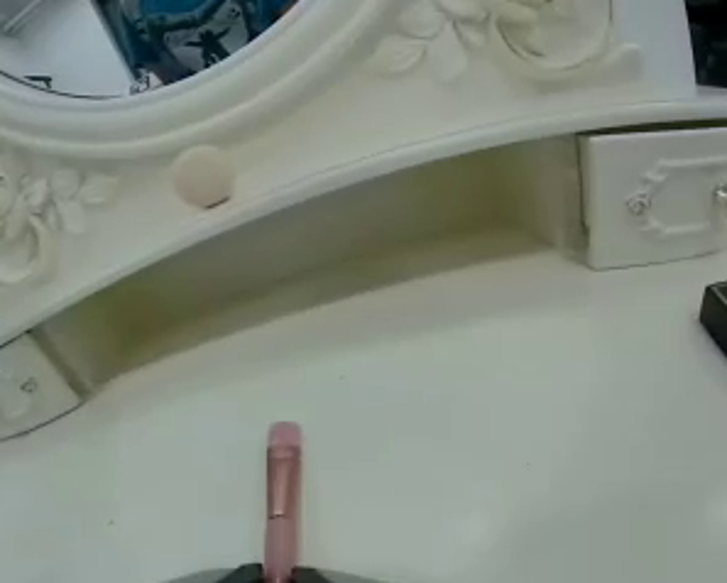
From the lens, the thin pink makeup stick located at column 282, row 520 is about 4.3 inches away.
Of the two, pixel column 605, row 292 and the white dressing table located at column 547, row 412, the farther is pixel column 605, row 292.
Relative to the camera, pixel column 294, row 429 sits at a depth of 6.2 inches.
distance from the thin pink makeup stick located at column 282, row 520 to the white dressing table located at column 547, row 412 is roughly 4.3 inches
The distance separating pixel column 299, row 319 and pixel column 15, row 552 is roughly 9.4 inches.
In this photo, of pixel column 387, row 331 and pixel column 299, row 319, the one closer to the camera is pixel column 387, row 331.
Comparing pixel column 55, row 388 and pixel column 15, row 552, the smaller distance from the camera belongs to pixel column 15, row 552.
The camera is separated from pixel column 363, row 219 by 12.6 inches.
